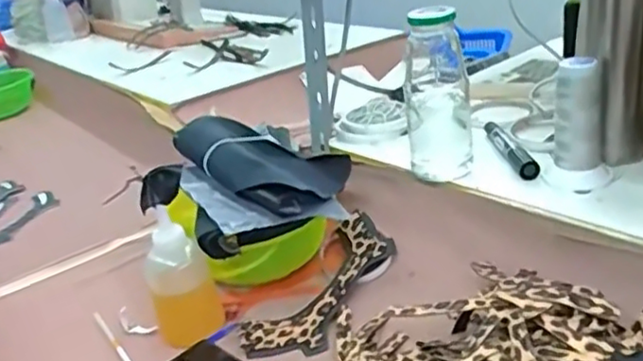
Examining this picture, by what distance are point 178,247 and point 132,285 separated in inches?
5.46

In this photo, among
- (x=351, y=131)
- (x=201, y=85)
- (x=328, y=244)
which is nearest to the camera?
(x=328, y=244)

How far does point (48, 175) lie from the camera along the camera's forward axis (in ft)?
4.201

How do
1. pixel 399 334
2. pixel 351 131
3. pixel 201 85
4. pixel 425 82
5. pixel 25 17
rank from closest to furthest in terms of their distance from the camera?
pixel 399 334 < pixel 425 82 < pixel 351 131 < pixel 201 85 < pixel 25 17

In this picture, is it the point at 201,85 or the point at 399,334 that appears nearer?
the point at 399,334

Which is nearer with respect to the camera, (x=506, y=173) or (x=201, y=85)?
(x=506, y=173)

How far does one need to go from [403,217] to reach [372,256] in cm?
5.9

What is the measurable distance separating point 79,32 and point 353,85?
1.042m

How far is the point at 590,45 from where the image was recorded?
638 millimetres

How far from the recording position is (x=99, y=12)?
210.9 cm

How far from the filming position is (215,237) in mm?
611

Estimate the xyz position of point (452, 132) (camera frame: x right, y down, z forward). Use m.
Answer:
(0.134, -0.049, 0.679)

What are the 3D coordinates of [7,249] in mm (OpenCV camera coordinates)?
(-421, 93, 891)

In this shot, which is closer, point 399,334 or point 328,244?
point 399,334

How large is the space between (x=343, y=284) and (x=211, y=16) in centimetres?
115.9

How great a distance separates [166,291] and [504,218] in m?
0.322

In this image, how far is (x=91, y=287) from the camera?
2.489ft

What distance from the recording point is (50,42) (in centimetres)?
183.0

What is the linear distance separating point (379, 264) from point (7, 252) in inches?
20.50

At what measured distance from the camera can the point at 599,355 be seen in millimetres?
482

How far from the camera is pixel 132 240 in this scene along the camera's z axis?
838 mm

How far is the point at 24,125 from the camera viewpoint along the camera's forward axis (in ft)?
4.475

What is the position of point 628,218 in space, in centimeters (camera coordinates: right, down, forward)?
(26.0, 3.2, 56.4)
